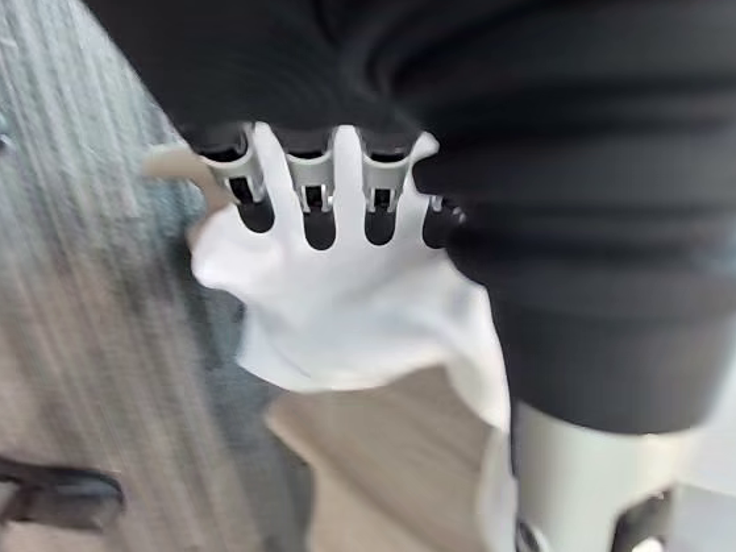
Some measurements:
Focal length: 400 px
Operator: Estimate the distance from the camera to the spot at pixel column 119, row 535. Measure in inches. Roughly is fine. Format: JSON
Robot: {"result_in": 21}
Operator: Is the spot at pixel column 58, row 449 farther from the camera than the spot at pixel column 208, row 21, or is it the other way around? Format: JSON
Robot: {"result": "spot at pixel column 58, row 449"}
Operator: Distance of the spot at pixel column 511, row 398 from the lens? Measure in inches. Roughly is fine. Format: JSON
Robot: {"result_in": 3}
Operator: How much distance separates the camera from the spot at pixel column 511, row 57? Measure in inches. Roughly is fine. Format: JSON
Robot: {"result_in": 2}
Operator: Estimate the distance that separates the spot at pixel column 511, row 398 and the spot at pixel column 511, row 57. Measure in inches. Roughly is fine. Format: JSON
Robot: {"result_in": 2}
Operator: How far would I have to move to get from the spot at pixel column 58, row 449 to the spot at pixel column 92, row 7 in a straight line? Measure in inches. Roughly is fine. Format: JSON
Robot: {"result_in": 23}
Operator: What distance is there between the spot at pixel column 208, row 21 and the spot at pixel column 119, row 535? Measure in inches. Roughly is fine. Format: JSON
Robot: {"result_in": 27}
